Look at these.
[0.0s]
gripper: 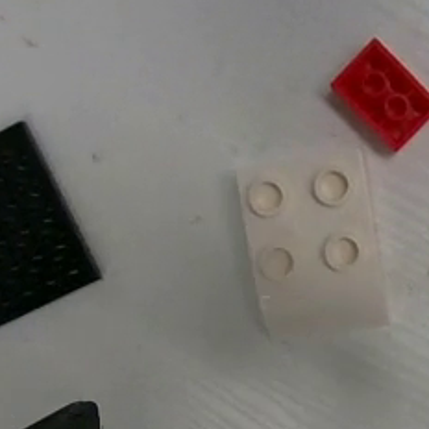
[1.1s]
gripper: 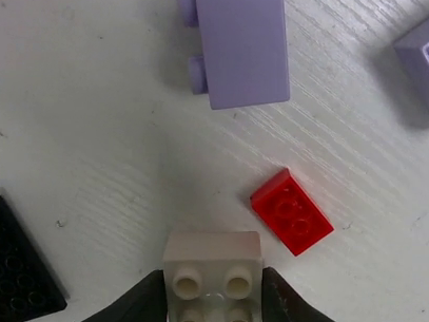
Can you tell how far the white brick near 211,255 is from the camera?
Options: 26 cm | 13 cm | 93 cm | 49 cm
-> 13 cm
